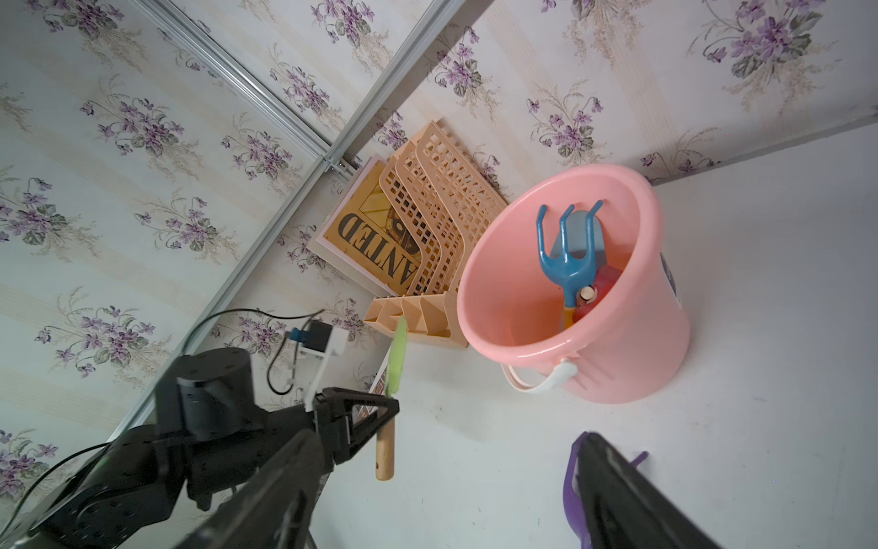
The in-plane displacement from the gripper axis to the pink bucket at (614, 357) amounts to 0.15 m right and 0.09 m down.
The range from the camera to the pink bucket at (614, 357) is 0.27 m.
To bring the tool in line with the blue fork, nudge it right.
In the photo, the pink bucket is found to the right of the gripper.
